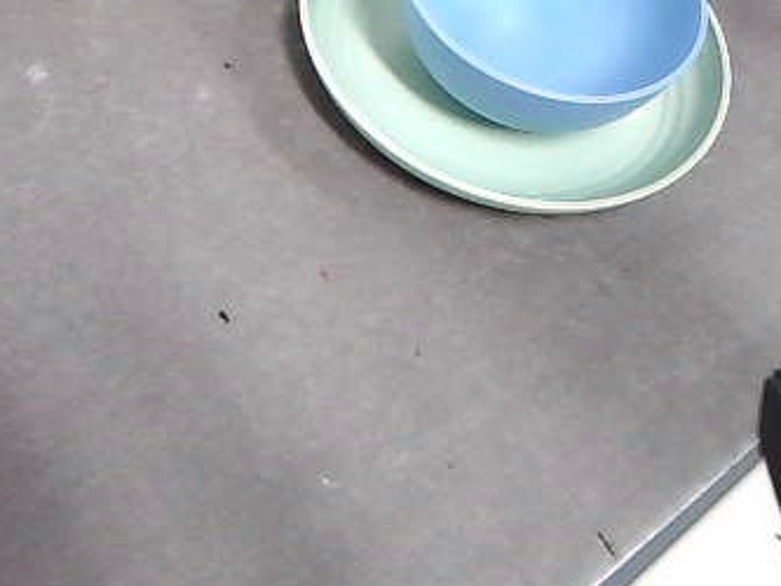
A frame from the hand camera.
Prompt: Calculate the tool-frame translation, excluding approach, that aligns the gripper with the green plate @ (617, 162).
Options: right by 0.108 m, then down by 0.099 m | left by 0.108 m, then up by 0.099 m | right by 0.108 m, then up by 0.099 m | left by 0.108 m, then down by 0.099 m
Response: right by 0.108 m, then down by 0.099 m

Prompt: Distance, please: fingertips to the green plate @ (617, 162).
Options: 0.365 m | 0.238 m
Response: 0.365 m

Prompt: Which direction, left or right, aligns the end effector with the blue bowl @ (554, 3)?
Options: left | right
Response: right

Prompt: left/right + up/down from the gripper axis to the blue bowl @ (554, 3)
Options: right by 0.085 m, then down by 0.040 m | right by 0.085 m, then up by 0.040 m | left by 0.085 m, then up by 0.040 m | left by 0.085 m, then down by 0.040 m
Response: right by 0.085 m, then down by 0.040 m

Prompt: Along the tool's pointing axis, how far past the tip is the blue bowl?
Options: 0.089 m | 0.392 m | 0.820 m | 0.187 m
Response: 0.392 m

